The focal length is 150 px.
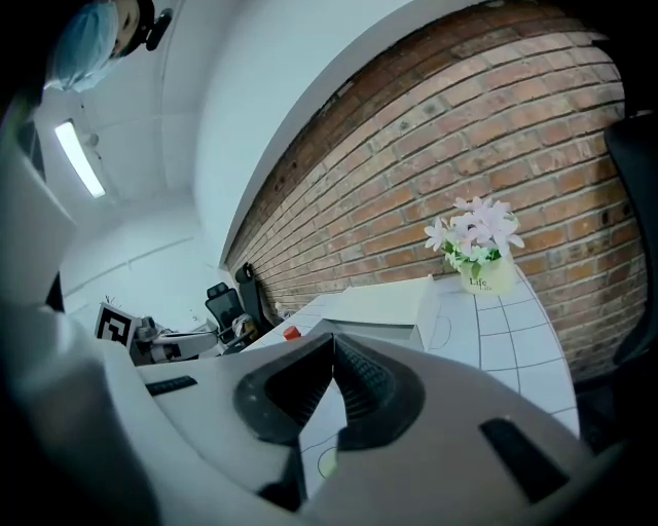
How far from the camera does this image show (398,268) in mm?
495

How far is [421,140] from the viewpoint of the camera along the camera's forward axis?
313 millimetres

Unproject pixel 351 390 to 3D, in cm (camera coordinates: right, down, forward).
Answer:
(1.2, 8.2, 8.0)

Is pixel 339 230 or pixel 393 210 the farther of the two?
pixel 339 230

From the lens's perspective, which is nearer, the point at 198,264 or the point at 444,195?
the point at 444,195

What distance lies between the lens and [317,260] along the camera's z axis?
29.60 inches

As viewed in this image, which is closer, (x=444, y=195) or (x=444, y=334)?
(x=444, y=334)

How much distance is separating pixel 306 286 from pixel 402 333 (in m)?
0.704

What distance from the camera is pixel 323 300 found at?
0.717 meters

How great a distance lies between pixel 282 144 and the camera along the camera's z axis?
52.4 centimetres

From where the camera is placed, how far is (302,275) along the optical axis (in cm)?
88.9

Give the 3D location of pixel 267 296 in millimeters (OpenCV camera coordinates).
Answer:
(-630, 360, 1450)

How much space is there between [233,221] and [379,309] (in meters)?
1.156

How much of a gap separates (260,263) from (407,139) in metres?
1.286

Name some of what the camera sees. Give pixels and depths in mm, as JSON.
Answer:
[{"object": "box", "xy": [386, 301], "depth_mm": 299}]

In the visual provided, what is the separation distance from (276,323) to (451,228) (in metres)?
1.768

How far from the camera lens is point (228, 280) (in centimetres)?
247.7

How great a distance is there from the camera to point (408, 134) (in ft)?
1.063
